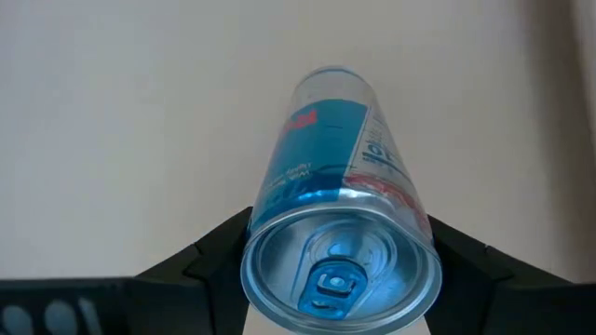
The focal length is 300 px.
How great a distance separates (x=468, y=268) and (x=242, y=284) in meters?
0.053

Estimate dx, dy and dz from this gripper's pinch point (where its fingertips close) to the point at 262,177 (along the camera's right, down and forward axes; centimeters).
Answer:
(-4.0, -1.3, 11.1)

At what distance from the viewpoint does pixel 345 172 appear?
0.074 meters

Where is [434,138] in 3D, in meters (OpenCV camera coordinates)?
(0.091, -0.021, 0.208)

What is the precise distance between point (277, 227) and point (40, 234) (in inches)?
10.51

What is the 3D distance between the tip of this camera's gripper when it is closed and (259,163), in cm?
12.2

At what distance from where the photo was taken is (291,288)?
0.077m

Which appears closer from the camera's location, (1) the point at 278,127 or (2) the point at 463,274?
(2) the point at 463,274

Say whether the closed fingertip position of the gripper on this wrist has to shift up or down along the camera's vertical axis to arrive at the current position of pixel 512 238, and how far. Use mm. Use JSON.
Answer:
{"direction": "down", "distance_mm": 27}

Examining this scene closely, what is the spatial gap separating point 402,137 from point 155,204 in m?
0.189

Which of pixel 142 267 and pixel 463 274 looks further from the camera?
pixel 142 267

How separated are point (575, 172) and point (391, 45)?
148 millimetres

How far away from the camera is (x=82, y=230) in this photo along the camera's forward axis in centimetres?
23.4

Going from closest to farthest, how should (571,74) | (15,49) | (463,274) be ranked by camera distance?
(463,274), (571,74), (15,49)

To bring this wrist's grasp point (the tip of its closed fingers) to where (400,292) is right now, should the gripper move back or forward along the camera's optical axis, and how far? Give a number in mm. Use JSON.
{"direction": "back", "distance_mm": 33}

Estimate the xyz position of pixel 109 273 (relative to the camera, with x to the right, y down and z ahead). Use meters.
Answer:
(-0.148, 0.080, 0.229)

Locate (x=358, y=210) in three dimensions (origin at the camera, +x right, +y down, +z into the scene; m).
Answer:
(0.013, 0.009, 0.067)

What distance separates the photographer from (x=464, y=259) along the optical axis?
0.224ft

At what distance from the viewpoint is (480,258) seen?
0.224ft

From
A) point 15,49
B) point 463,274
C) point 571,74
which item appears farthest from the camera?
point 15,49

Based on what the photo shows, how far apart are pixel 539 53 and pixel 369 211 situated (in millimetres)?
218

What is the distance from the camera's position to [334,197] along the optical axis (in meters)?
0.067

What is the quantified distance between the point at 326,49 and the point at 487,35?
11.2 cm

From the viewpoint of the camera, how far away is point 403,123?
211 millimetres

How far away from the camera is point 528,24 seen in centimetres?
20.5

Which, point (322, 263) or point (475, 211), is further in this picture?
point (475, 211)

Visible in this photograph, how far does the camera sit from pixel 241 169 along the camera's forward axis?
22.3 centimetres
